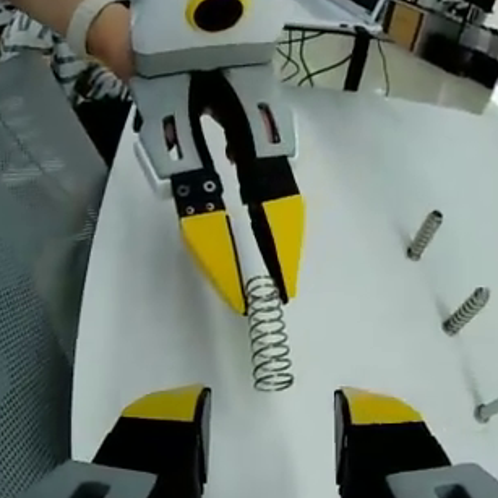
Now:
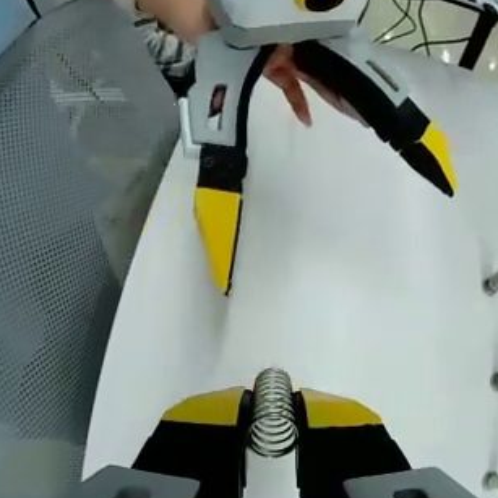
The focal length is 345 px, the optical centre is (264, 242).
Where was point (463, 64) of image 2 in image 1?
[347, 88]
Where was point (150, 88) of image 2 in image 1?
[76, 147]
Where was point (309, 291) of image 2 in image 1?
hidden
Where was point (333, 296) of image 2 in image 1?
hidden
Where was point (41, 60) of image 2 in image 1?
out of view
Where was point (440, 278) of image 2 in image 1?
[365, 255]
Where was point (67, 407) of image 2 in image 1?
[44, 455]
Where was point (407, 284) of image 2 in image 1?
[337, 266]
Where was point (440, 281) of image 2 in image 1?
[365, 258]
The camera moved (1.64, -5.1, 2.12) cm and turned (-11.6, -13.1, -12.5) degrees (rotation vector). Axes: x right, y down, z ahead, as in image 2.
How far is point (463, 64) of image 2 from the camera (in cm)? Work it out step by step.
Match in image 1: (347, 88)
Lens distortion: too large to triangulate
Estimated depth ≈ 55.5 cm
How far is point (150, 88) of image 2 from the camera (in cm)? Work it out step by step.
Match in image 1: (76, 147)
Lens distortion: too large to triangulate
Estimated depth ≈ 29.8 cm
